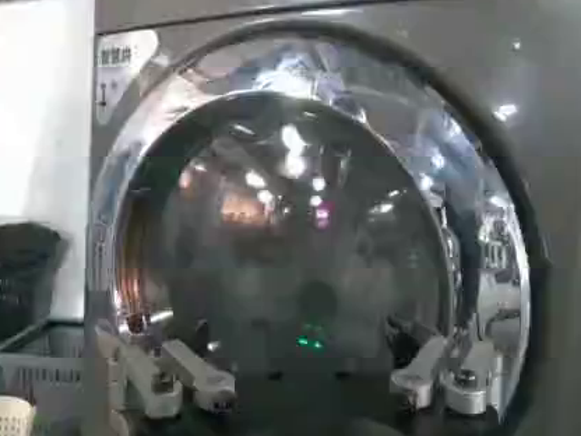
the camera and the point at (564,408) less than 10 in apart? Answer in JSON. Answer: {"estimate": false}
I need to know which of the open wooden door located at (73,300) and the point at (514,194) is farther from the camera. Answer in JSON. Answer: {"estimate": null}
